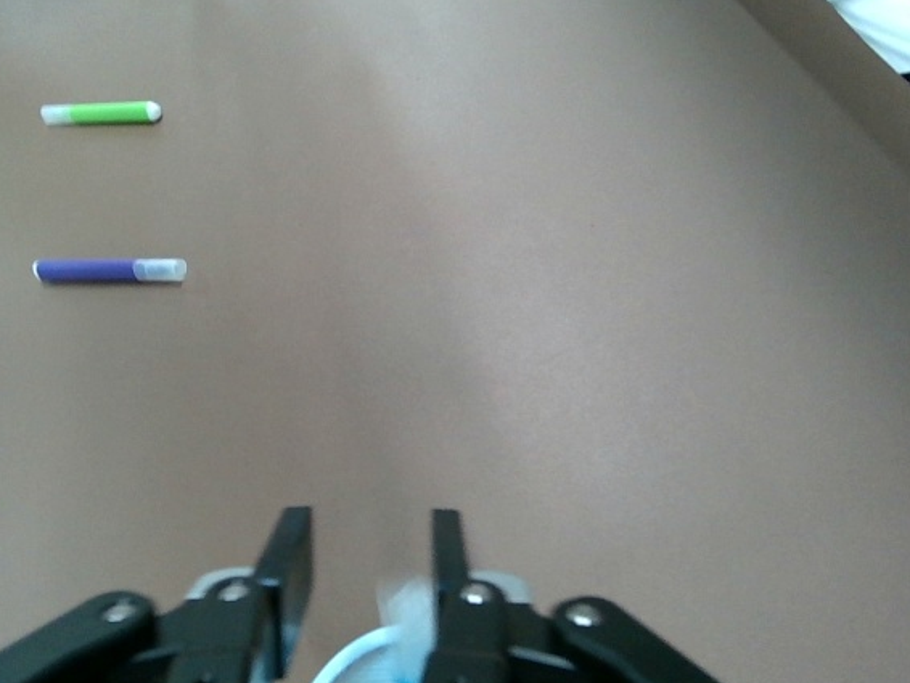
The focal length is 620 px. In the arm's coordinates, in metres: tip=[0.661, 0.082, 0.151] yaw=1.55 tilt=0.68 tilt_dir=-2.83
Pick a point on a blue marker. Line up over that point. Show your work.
Blue marker: pixel (409, 640)
Where the gripper would land: (474, 602)
Gap right in the image ≈ -0.005 m
Gap up in the image ≈ -0.020 m
Image right, in the arm's axes = (cos(yaw), sin(yaw)) = (cos(1.55), sin(1.55)) = (0.021, 1.000)
Image up, in the arm's axes = (-sin(yaw), cos(yaw)) = (-1.000, 0.021)
Move = gap right × image right + gap up × image up = -0.005 × (0.021, 1.000) + (-0.020) × (-1.000, 0.021) = (0.020, -0.005) m
Target = tip + move = (0.661, 0.082) + (0.020, -0.005) = (0.681, 0.077) m
Length of the move = √(0.020² + (-0.005)²) = 0.021 m
Lined up before moving (within 0.02 m)? 0.021 ≥ 0.02, so no
